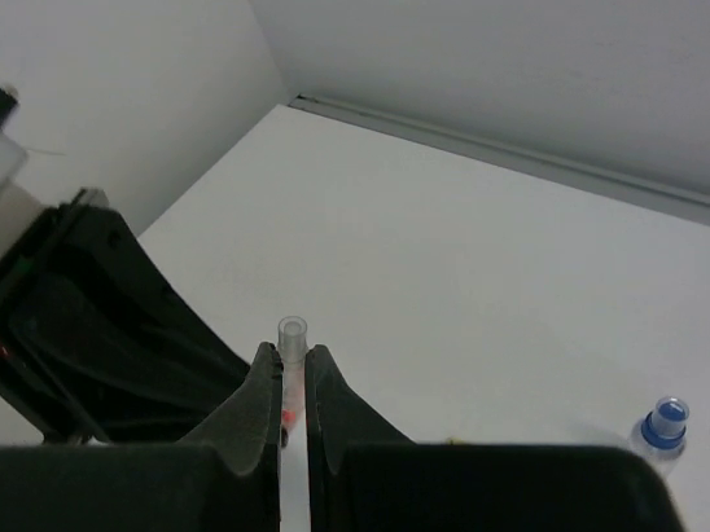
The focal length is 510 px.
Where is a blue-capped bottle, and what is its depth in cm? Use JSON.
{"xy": [660, 435], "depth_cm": 32.2}
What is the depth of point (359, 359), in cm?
54.8
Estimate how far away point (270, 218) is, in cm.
73.3
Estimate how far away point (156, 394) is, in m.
0.196
